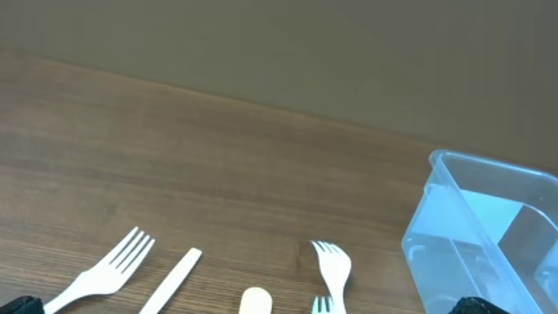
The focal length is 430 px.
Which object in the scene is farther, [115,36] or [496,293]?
[115,36]

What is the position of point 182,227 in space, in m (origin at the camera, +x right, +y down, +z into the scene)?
(-0.082, 0.060, 0.360)

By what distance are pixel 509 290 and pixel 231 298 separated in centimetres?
18.1

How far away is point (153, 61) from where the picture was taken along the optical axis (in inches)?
22.63

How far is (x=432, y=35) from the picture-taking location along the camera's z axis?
22.57 inches

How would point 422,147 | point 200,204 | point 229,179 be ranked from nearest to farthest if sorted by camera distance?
point 200,204 → point 229,179 → point 422,147

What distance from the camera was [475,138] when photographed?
663mm

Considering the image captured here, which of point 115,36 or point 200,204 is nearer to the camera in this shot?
point 200,204

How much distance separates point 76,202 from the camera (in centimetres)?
35.1

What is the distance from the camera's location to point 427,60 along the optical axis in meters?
0.59

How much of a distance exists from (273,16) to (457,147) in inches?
13.58

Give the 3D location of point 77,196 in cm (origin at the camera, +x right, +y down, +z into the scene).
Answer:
(-17.2, 3.4, 35.6)

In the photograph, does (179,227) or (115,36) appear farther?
(115,36)

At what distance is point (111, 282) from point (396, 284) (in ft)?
0.77

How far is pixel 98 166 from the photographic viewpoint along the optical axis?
399 millimetres

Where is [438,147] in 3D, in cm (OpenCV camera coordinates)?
(23.6, -1.3, 65.5)

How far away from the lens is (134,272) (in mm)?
306

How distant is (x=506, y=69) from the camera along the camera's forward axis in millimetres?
604

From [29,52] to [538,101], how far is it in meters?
0.71

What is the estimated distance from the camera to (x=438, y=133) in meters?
0.65

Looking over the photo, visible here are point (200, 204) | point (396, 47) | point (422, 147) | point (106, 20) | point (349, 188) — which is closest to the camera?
point (200, 204)

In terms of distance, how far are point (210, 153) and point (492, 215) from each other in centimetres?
29.0

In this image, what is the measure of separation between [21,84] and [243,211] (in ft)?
1.04
